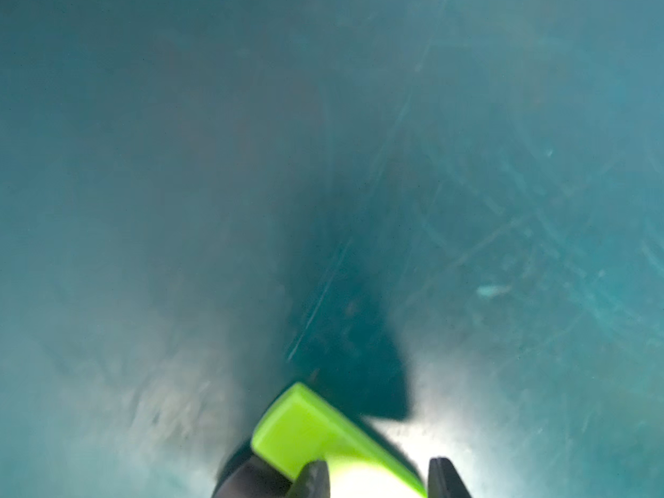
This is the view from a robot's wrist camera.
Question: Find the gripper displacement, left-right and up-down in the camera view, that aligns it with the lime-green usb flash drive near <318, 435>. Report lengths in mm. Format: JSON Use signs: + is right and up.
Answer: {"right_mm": -17, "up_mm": 3}

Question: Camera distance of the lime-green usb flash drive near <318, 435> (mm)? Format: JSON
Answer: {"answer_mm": 96}

